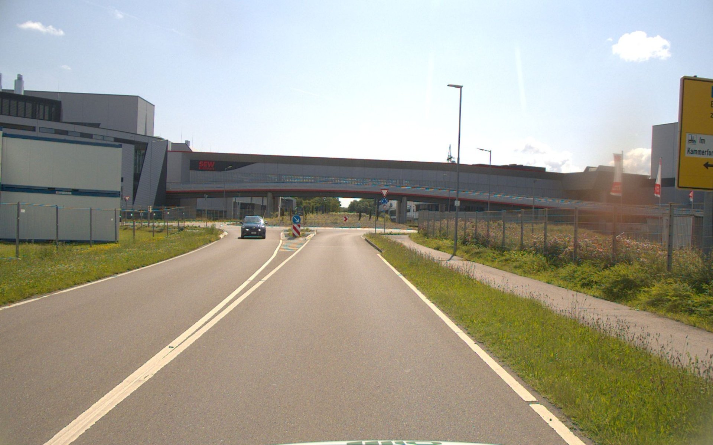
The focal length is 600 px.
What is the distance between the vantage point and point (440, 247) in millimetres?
32601

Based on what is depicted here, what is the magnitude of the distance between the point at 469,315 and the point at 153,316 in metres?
4.77

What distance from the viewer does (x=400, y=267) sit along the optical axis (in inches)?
710

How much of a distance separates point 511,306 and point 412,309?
1.67 meters

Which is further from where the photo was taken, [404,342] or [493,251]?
[493,251]

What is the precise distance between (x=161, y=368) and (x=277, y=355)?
3.97 feet

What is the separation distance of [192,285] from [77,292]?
91.8 inches

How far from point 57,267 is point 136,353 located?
992 cm

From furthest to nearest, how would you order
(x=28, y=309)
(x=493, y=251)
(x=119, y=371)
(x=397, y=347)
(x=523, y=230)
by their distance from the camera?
(x=493, y=251) → (x=523, y=230) → (x=28, y=309) → (x=397, y=347) → (x=119, y=371)

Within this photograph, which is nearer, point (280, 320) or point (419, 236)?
point (280, 320)

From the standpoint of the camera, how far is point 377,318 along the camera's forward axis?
9019 millimetres

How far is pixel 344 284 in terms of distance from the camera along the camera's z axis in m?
13.6

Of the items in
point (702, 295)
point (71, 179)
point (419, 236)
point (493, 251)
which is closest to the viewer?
point (702, 295)

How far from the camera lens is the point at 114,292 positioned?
11.8 meters

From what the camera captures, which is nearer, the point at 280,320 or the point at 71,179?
the point at 280,320

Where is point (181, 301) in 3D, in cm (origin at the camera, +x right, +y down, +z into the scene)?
(-324, 140, 1071)

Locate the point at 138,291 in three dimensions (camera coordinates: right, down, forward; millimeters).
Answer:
(-4465, 1380, 11967)

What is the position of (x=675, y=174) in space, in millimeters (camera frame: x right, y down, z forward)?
(6689, -912, 12810)

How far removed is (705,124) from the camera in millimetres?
12845

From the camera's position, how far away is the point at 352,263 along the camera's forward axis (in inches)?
783

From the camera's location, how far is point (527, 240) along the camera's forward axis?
2200 centimetres

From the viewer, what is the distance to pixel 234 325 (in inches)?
328

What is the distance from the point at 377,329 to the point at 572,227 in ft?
37.4
